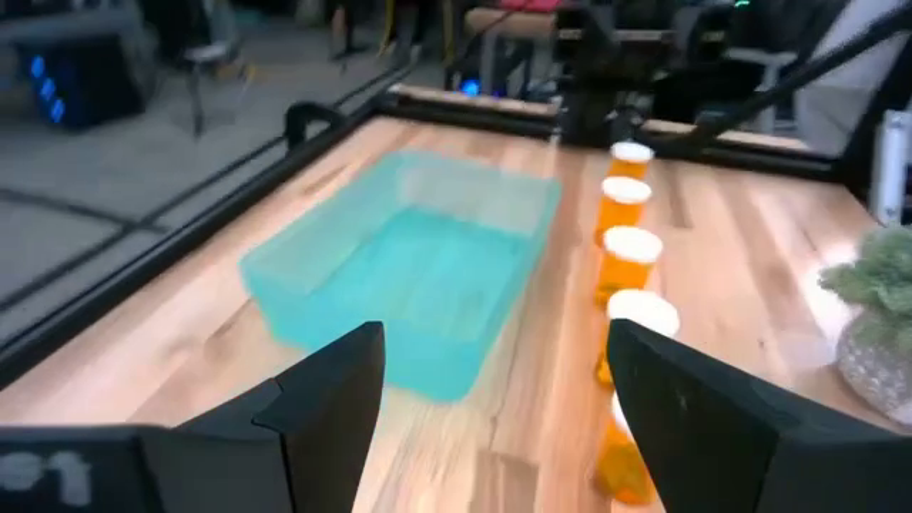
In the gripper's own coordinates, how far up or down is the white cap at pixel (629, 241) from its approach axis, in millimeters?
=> down 59
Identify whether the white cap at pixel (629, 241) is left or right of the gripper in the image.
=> right
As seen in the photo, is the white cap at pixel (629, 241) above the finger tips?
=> yes
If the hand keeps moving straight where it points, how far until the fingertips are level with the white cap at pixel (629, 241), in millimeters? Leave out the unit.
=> 270
